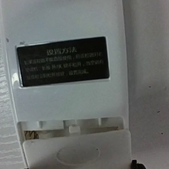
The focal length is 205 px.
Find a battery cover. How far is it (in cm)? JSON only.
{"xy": [78, 160], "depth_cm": 8.6}
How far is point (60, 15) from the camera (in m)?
0.08
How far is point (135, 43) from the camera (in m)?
0.10
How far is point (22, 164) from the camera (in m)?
0.11
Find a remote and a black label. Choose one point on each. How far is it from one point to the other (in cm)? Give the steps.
Remote: at (60, 9), depth ≈ 7.8 cm
Black label: at (63, 60), depth ≈ 8.2 cm
Gap in the image plane ≈ 2.1 cm
Depth gap = 8.2 - 7.8 = 0.4 cm
Total distance = sqrt(gap in the image plane^2 + depth gap^2) = sqrt(2.1^2 + 0.4^2) = 2.1 cm
